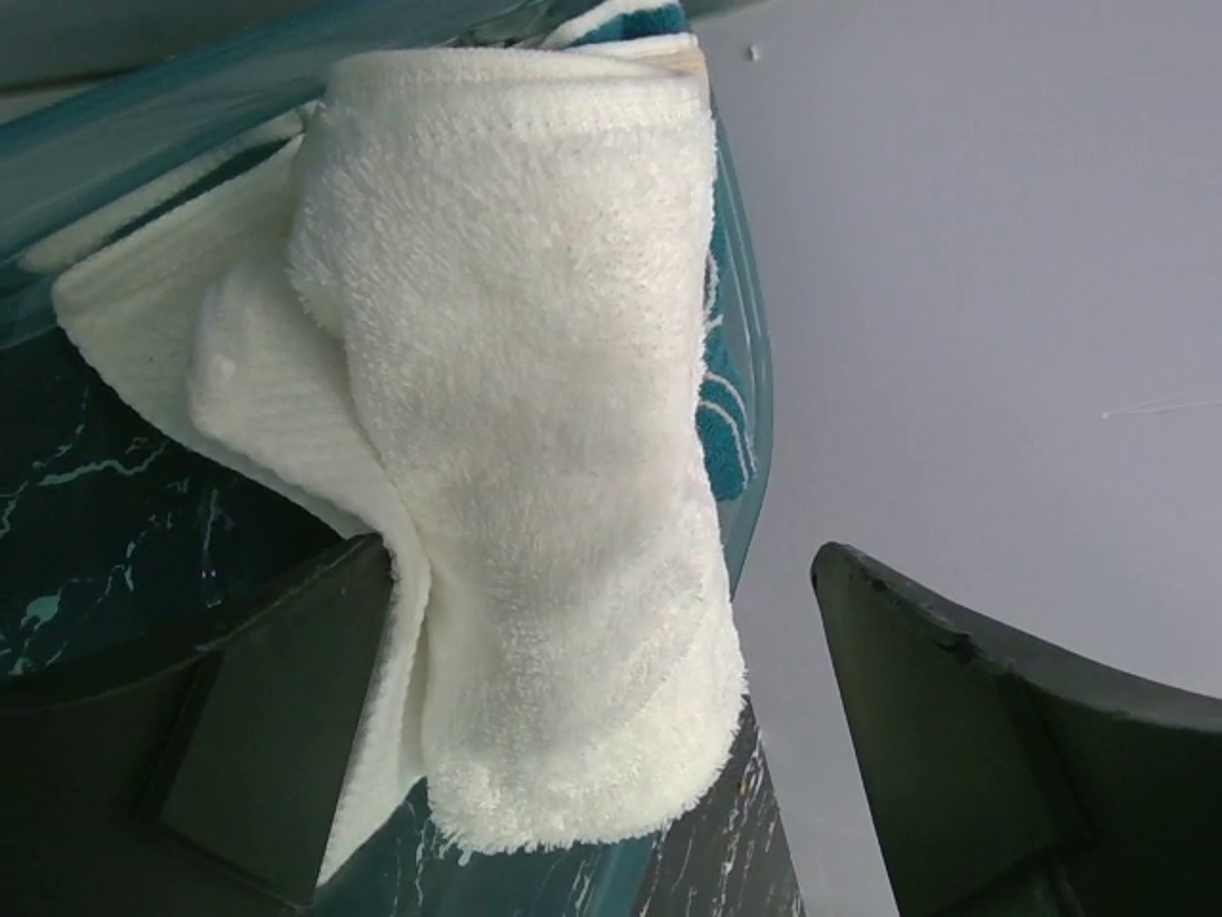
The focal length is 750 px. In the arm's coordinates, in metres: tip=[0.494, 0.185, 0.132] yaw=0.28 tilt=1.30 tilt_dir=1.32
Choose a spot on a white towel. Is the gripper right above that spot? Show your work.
White towel: at (533, 438)
Spot straight below the gripper: (566, 561)
Gap right in the image ≈ -0.013 m
Gap up in the image ≈ 0.024 m
Image right, in the arm's axes = (cos(yaw), sin(yaw)) = (cos(0.28), sin(0.28)) = (0.961, 0.276)
Image up, in the arm's axes = (-sin(yaw), cos(yaw)) = (-0.276, 0.961)
Move = gap right × image right + gap up × image up = -0.013 × (0.961, 0.276) + 0.024 × (-0.276, 0.961) = (-0.019, 0.019) m
Target = tip + move = (0.494, 0.185) + (-0.019, 0.019) = (0.475, 0.204) m
Length of the move = √((-0.019)² + 0.019²) = 0.027 m
Lined up (within 0.02 m)? 0.027 ≥ 0.02, so no
